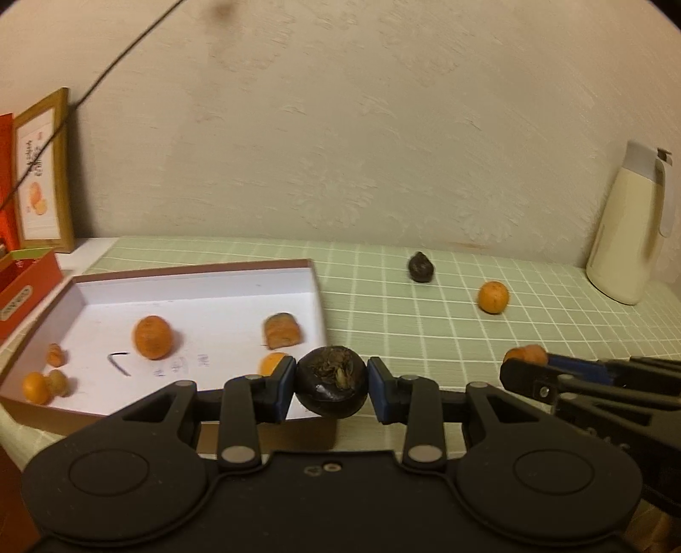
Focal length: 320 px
Q: Which sits further from the lens, the surface at x=116, y=202 or the surface at x=281, y=411?
A: surface at x=116, y=202
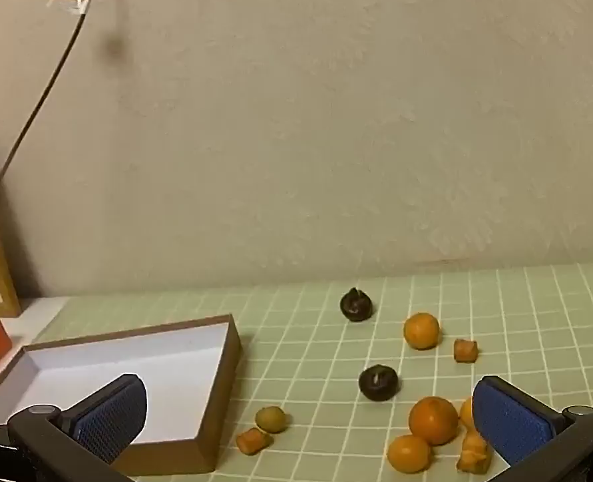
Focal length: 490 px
Q: Which sits further from the lens, the surface at x=372, y=48 or the surface at x=84, y=107?
A: surface at x=84, y=107
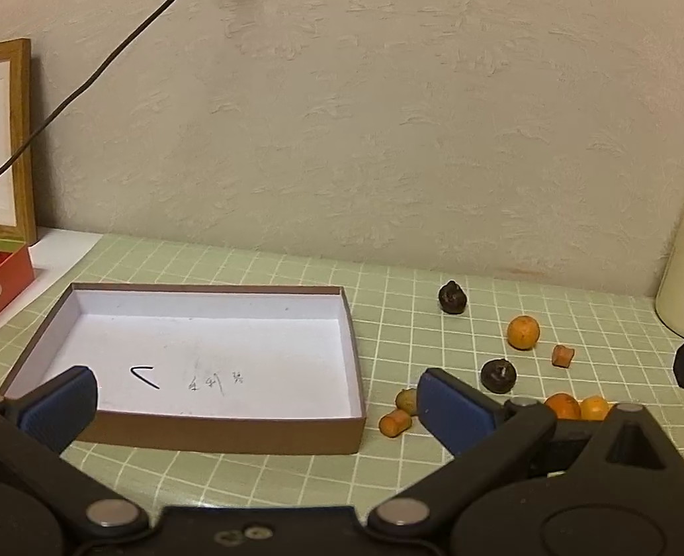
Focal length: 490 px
Q: Which sits further from the lens, the surface at x=644, y=370 or the surface at x=253, y=434?
A: surface at x=644, y=370
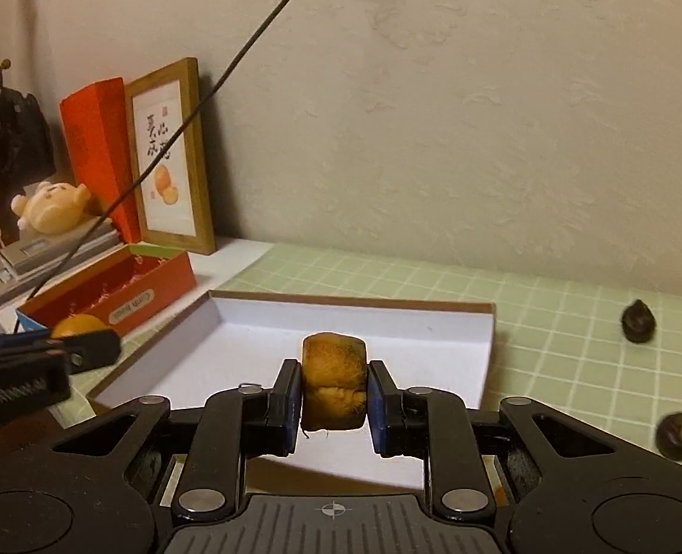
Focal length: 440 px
Q: Which sits further from the lens, the surface at x=366, y=121 or the surface at x=340, y=445?
A: surface at x=366, y=121
